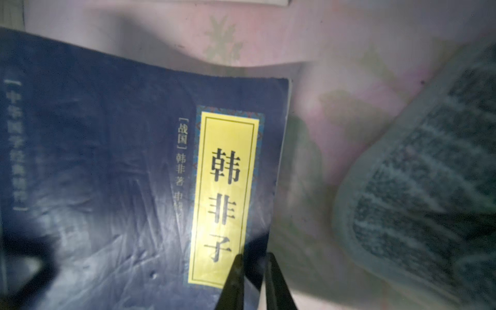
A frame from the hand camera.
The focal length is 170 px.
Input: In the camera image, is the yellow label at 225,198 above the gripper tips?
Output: yes
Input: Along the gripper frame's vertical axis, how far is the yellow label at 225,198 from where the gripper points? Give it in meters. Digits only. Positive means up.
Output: 0.030
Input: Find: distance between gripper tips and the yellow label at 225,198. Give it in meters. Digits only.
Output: 0.033
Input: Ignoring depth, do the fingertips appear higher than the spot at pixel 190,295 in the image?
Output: yes
